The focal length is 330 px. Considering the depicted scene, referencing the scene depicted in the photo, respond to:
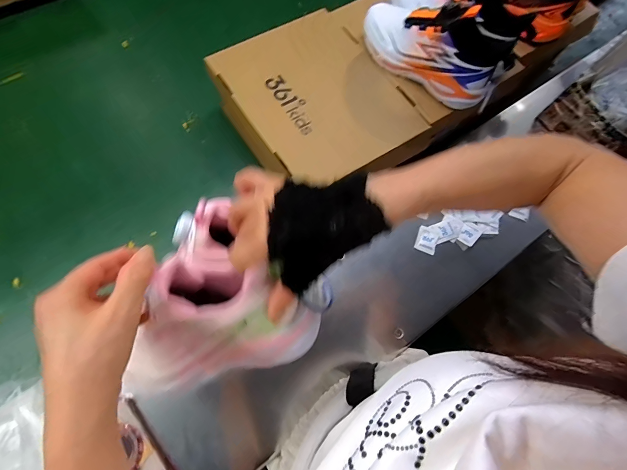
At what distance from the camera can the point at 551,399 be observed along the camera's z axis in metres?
0.151

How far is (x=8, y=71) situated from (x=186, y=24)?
36.1 cm

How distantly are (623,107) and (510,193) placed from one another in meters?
0.520

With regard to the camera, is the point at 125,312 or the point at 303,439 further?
the point at 303,439

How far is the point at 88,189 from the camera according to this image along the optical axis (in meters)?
0.597

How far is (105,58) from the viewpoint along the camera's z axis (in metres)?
0.704

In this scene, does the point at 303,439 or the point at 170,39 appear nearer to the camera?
the point at 303,439

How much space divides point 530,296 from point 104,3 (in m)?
1.183

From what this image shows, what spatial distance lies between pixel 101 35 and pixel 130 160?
0.314m

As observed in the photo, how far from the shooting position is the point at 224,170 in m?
0.600

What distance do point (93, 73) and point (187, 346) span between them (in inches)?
26.40

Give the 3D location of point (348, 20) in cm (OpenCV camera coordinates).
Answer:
(6.5, -40.0, 62.8)

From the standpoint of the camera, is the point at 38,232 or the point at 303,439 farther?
the point at 38,232

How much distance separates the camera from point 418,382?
9.43 inches

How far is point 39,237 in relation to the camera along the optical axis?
0.560 metres

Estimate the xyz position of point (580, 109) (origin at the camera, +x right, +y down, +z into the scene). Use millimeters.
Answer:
(487, -229, 611)

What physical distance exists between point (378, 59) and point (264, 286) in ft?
1.659

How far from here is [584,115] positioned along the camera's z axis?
1.991 ft

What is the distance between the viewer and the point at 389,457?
0.588 feet

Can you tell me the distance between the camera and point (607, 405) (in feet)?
0.460

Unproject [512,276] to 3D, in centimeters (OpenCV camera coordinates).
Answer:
(46.4, 9.8, 77.7)

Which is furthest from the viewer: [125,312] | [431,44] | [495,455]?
[431,44]

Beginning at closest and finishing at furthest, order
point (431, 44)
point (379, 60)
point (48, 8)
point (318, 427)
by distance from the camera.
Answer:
point (318, 427) < point (431, 44) < point (379, 60) < point (48, 8)
